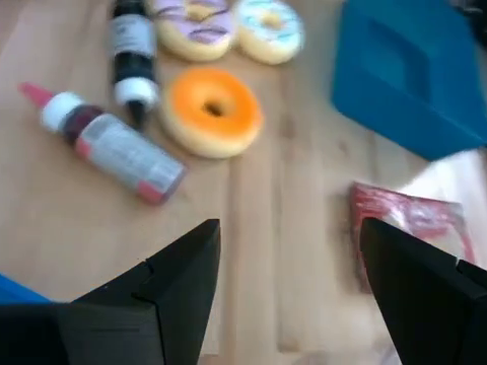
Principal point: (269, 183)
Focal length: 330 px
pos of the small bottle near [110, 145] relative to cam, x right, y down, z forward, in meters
[-0.101, -0.022, 0.211]
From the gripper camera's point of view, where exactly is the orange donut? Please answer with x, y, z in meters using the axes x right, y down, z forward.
[-0.042, -0.048, 0.260]
